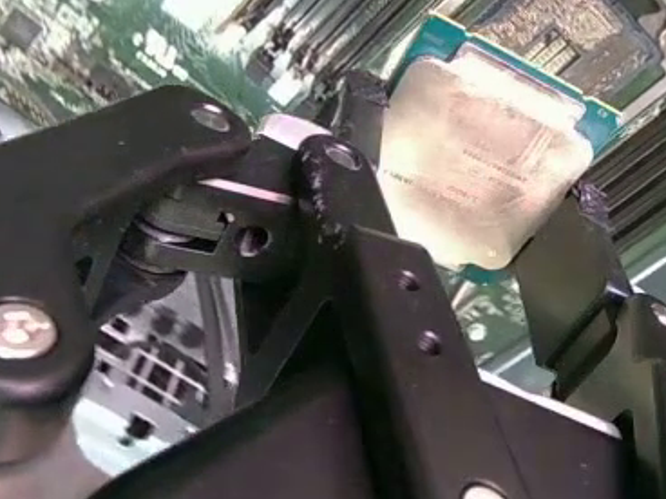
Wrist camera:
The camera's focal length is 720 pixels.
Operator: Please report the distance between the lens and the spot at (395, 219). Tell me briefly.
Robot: The camera is 15.0 centimetres from the spot at (395, 219).
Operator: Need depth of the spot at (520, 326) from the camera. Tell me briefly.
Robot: That's 30.0 centimetres.
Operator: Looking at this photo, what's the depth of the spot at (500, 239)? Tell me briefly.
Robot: Roughly 15.1 centimetres.
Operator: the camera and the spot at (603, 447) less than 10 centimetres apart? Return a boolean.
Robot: True
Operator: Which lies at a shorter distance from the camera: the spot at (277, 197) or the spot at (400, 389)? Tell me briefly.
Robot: The spot at (400, 389) is closer to the camera.
